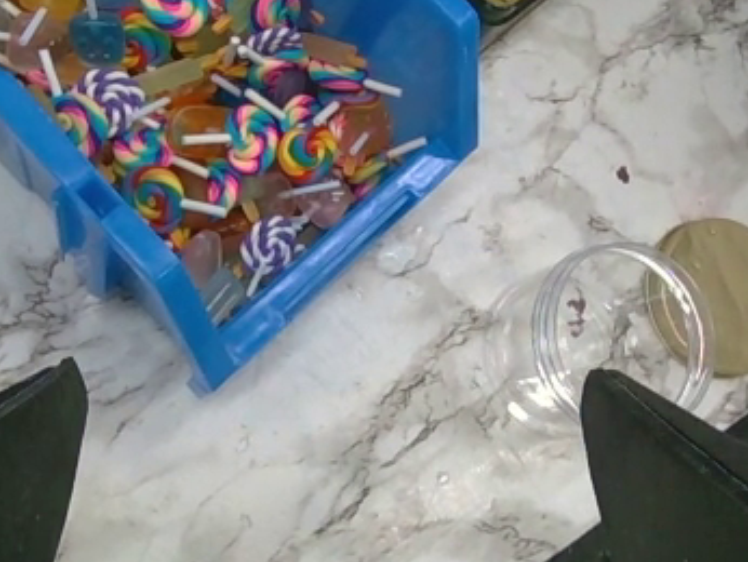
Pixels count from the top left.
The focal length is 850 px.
Q: At what distance from the camera does the round gold lid appear?
1: 441 millimeters 2: 207 millimeters
A: 1
Q: What direction, left or right, puts the gripper in line with the round gold lid?
1: right 2: left
A: 1
